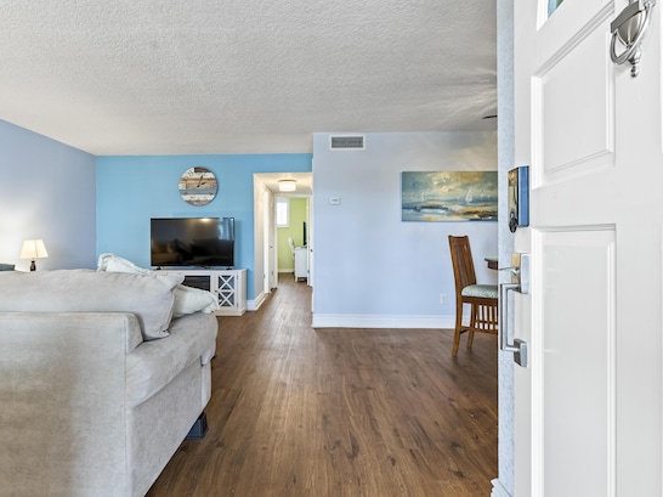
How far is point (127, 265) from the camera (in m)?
1.791
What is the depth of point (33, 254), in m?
3.928
